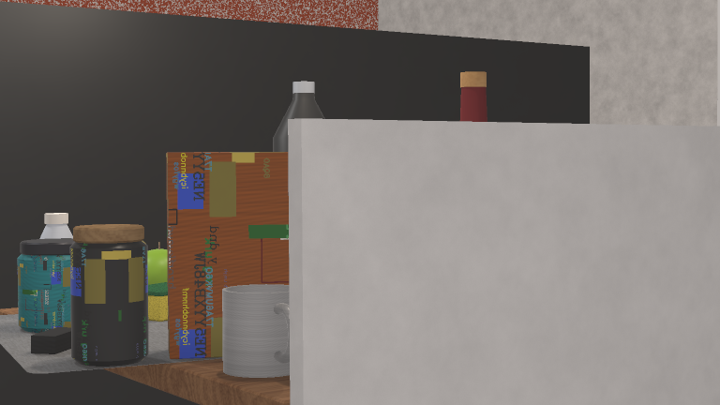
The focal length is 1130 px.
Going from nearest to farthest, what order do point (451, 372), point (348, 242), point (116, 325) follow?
point (348, 242) → point (451, 372) → point (116, 325)

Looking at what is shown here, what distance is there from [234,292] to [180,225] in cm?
9.6

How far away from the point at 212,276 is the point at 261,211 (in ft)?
0.271

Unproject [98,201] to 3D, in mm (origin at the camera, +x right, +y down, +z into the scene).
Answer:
(-439, -2, 1899)

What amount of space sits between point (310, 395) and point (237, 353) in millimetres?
165

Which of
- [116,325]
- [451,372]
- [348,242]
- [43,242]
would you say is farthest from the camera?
[43,242]

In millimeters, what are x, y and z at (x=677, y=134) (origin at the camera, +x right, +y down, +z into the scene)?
(329, -70, 1169)

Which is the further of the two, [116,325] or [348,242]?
[116,325]

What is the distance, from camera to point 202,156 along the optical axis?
1.145 meters

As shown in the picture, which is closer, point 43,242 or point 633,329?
point 633,329

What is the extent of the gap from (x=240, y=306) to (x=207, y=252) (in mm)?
117

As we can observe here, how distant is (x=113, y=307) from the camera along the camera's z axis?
1.103 meters

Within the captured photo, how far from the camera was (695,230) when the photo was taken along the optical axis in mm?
1190

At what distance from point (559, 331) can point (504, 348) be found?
7.1cm

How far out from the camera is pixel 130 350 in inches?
43.86

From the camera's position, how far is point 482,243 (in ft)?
3.324

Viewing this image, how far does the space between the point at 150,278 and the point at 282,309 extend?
1.785 ft

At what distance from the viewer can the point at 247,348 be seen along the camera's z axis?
1051mm

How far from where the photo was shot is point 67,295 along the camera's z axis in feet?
4.347

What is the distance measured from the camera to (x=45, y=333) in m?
1.200

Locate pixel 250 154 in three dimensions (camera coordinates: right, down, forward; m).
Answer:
(-0.112, -0.049, 1.155)

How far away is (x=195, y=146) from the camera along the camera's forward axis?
6.570 feet

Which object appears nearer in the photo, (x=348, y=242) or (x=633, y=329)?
(x=348, y=242)
